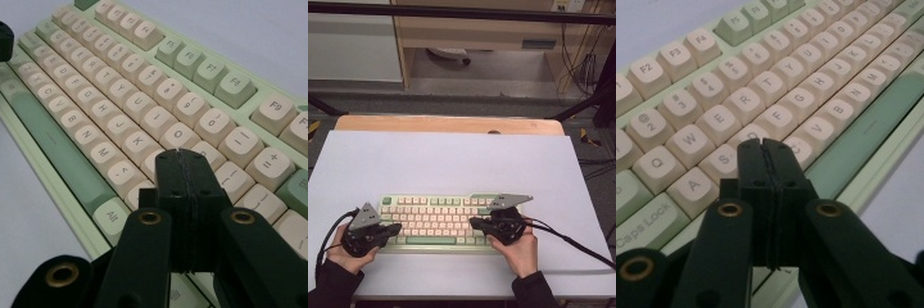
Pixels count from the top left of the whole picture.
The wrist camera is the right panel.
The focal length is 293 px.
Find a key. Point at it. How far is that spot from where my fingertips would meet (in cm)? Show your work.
Where the fingertips would meet: at (755, 166), depth: about 11.4 cm
Key: at (693, 189), depth: about 12.6 cm
Forward = object depth - fingertip depth = 12.6 - 11.4 = 1.2 cm
Right of the fingertips: about -2.6 cm
Down from the fingertips: about 1.1 cm
Distance = sqrt(forward^2 + right^2 + down^2) = sqrt(1.2^2 + (-2.6)^2 + 1.1^2) = 3.1 cm
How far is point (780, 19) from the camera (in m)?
0.20
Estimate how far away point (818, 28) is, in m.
0.19
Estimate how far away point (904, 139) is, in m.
0.16
